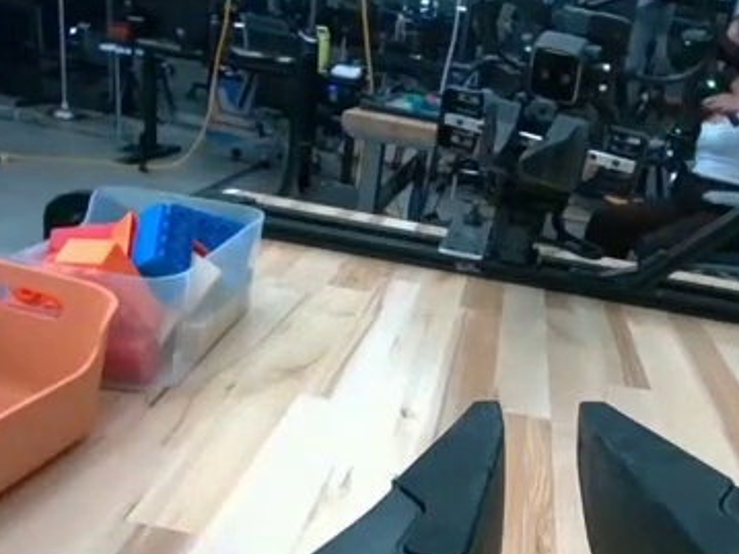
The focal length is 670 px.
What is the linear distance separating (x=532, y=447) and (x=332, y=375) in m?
0.129

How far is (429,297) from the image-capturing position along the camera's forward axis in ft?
1.731

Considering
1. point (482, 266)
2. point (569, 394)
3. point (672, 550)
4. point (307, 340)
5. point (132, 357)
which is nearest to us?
point (672, 550)

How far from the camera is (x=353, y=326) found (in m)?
0.472

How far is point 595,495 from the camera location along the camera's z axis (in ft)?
0.283

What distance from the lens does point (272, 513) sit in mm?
299

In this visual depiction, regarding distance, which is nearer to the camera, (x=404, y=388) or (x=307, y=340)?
(x=404, y=388)

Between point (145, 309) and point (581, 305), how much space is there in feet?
1.116

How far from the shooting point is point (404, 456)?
0.342 m

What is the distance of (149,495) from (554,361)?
0.892 feet

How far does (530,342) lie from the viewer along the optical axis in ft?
1.549

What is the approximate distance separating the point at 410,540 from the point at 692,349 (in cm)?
49.8

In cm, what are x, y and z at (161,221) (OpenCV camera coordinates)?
(-13.4, -3.6, 46.7)

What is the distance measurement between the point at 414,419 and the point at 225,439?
0.333 feet

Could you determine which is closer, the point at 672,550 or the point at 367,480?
the point at 672,550

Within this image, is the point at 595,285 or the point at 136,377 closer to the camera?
the point at 136,377

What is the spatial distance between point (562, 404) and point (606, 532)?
13.16 inches

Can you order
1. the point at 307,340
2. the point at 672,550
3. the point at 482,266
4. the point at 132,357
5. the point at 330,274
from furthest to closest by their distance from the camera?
the point at 482,266 → the point at 330,274 → the point at 307,340 → the point at 132,357 → the point at 672,550

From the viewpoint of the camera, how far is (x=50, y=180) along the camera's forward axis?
3103 millimetres

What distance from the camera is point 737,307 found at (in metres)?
0.572

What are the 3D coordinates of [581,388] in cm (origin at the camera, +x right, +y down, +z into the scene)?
(14.0, 7.3, 42.2)

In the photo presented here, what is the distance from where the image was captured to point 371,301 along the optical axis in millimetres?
515

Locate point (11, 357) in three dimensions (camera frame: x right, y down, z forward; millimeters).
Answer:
(-187, 44, 383)
